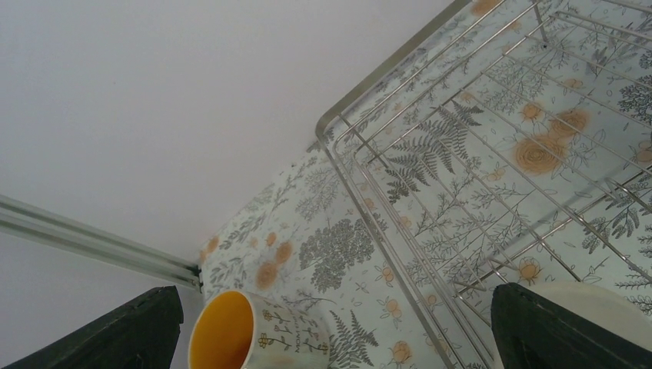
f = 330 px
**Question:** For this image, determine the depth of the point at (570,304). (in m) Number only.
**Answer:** 0.185

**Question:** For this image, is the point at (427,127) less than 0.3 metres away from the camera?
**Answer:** No.

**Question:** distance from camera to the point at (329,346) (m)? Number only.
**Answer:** 0.355

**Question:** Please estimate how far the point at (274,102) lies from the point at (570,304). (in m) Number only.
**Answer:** 0.406

